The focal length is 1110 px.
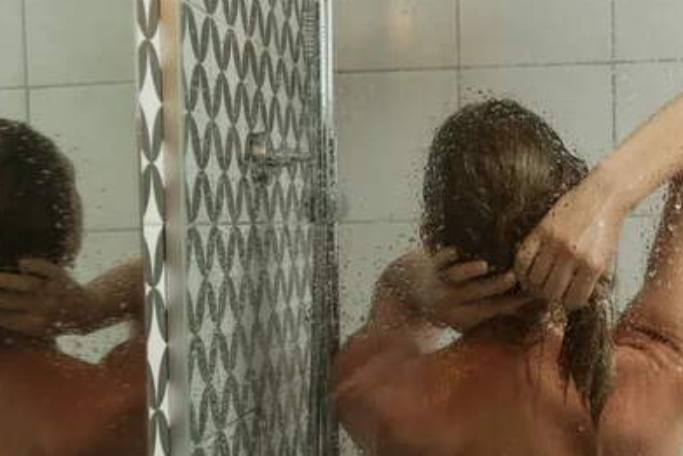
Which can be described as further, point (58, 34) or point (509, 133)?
point (509, 133)

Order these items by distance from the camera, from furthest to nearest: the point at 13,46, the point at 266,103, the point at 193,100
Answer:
the point at 266,103
the point at 193,100
the point at 13,46

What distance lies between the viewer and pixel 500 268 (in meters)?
1.26

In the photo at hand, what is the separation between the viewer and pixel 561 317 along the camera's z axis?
4.14 ft

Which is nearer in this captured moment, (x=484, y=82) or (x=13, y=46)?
(x=13, y=46)

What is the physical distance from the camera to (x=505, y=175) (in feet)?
4.13

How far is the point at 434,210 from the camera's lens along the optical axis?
49.9 inches

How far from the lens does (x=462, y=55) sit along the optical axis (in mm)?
1254

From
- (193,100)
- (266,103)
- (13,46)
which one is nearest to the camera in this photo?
(13,46)

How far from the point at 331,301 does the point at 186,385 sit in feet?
1.15

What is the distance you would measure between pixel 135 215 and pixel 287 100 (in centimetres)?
42

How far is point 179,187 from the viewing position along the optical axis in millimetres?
972

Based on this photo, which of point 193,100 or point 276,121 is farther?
point 276,121

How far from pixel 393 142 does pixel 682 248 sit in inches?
13.6

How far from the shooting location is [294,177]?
1.26 metres

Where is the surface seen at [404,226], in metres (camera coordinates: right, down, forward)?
(0.07, 0.00, 1.28)

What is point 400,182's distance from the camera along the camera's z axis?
50.2 inches

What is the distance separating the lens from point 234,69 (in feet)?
3.71

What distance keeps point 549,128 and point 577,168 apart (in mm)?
55

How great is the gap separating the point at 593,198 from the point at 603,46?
167 millimetres

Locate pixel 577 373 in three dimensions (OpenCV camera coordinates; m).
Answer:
(0.27, 0.16, 1.27)

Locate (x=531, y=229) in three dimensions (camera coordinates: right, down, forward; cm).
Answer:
(21, 0, 125)

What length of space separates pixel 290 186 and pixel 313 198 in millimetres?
47
